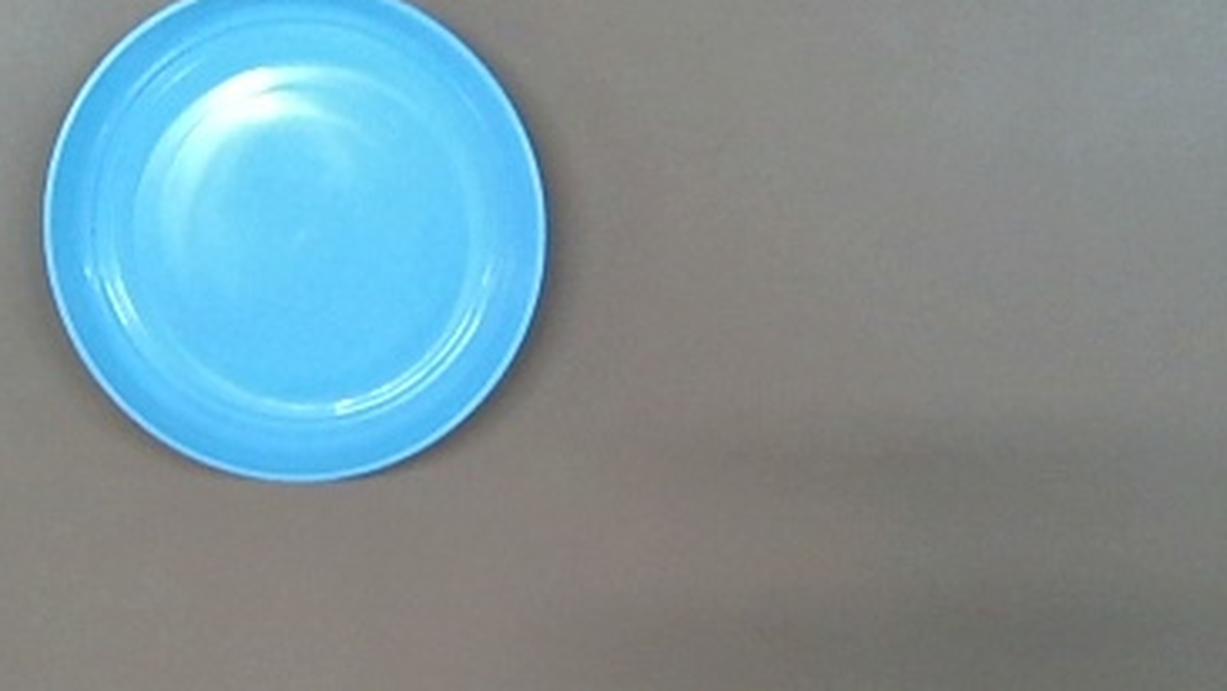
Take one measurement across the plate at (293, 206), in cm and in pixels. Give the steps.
Physical size ≈ 20.0 cm
Edges: (45, 229), (544, 229)
Size in pixels = 544 - 45 = 499 px
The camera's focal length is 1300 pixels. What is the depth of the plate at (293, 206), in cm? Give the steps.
Depth = focal length × physical size / size in pixels = 1300 × 20.0 / 499 = 52.1 cm
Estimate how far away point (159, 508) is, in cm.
56.5
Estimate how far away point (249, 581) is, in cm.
57.2
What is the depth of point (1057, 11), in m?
0.520
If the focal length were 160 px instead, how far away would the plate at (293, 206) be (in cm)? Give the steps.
Depth = focal length × physical size / size in pixels = 160 × 20.0 / 499 = 6.4 cm
